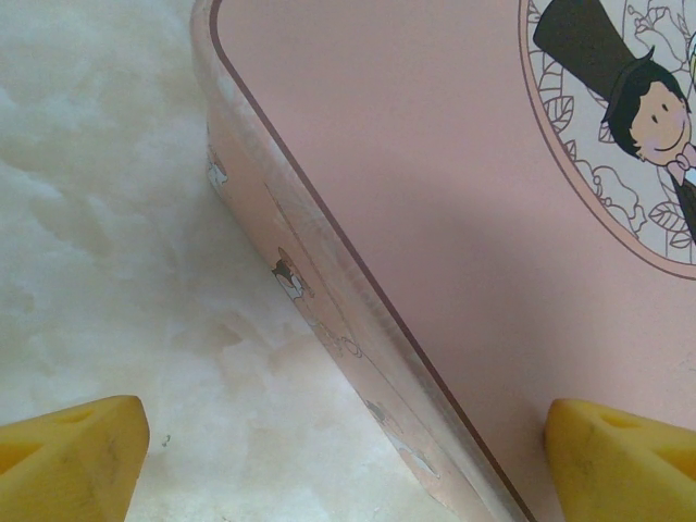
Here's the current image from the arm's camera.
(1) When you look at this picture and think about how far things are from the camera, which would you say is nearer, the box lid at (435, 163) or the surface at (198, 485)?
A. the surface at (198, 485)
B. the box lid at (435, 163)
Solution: B. the box lid at (435, 163)
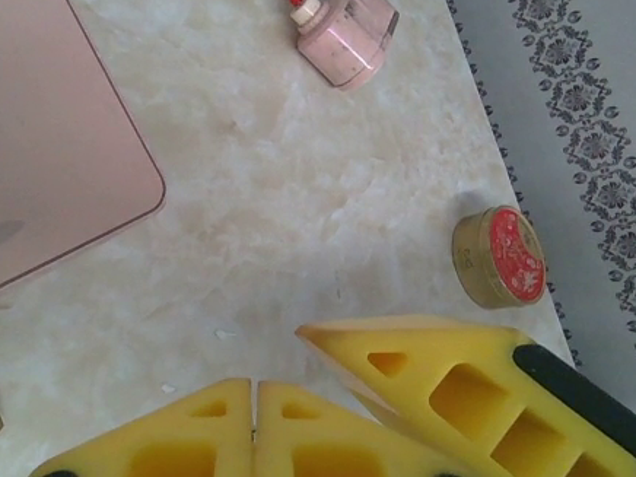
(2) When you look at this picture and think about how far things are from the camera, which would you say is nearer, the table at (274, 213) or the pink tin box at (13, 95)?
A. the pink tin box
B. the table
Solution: A. the pink tin box
